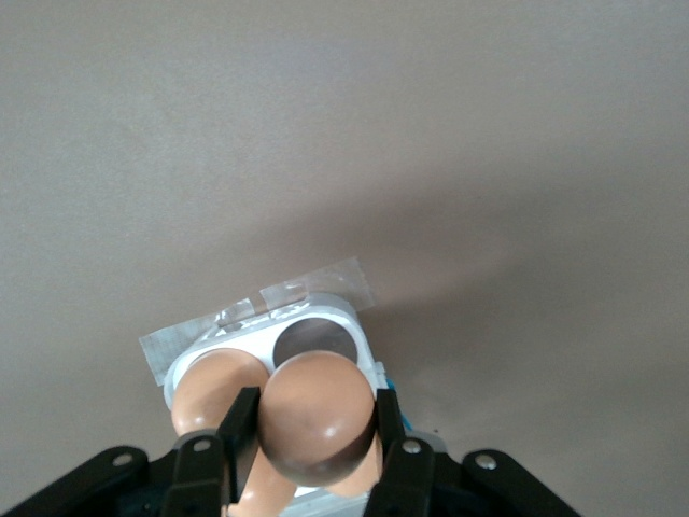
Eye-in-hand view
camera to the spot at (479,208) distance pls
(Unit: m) Its depth is about 0.229 m.
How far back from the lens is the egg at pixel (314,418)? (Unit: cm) Its depth is about 13.7 cm.
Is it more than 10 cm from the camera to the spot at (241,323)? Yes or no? Yes
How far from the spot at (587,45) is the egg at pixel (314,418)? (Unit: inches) roughly 8.9 in
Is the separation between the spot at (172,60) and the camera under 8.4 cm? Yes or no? No
